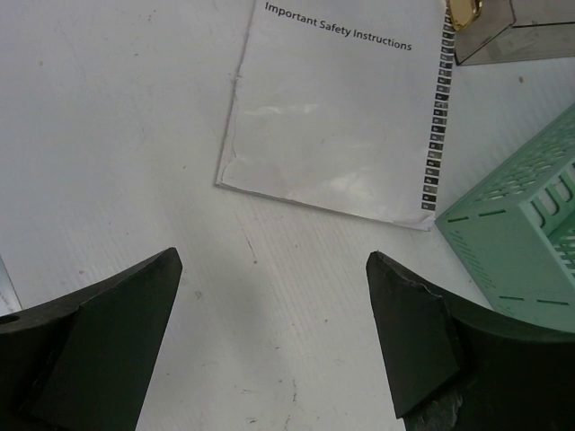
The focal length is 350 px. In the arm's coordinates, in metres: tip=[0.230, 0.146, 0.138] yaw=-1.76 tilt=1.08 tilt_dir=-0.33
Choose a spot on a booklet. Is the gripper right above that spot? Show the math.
Booklet: pixel (332, 117)
Where the gripper would land: (238, 269)
Error right in the image: about 0.072 m
Error up in the image: about 0.128 m
Image right, in the arm's axes = (cos(yaw), sin(yaw)) = (cos(-1.76), sin(-1.76)) = (-0.188, -0.982)
Image up, in the arm's axes = (-sin(yaw), cos(yaw)) = (0.982, -0.188)
Move = error right * image right + error up * image up = 0.072 * (-0.188, -0.982) + 0.128 * (0.982, -0.188) = (0.112, -0.095) m
Target = tip + move = (0.230, 0.146) + (0.112, -0.095) = (0.342, 0.051) m
Length of the move = sqrt(0.112^2 + (-0.095)^2) = 0.147 m
Lined up (within 0.02 m)? 0.147 >= 0.02, so no
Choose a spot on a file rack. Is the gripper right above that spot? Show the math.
File rack: pixel (521, 233)
Where the gripper would land: (238, 269)
Error right in the image: about 0.183 m
Error up in the image: about 0.025 m
Image right, in the arm's axes = (cos(yaw), sin(yaw)) = (cos(-1.76), sin(-1.76)) = (-0.188, -0.982)
Image up, in the arm's axes = (-sin(yaw), cos(yaw)) = (0.982, -0.188)
Move = error right * image right + error up * image up = 0.183 * (-0.188, -0.982) + 0.025 * (0.982, -0.188) = (-0.010, -0.184) m
Target = tip + move = (0.230, 0.146) + (-0.010, -0.184) = (0.220, -0.038) m
Length of the move = sqrt((-0.010)^2 + (-0.184)^2) = 0.184 m
Lined up (within 0.02 m)? 0.184 >= 0.02, so no
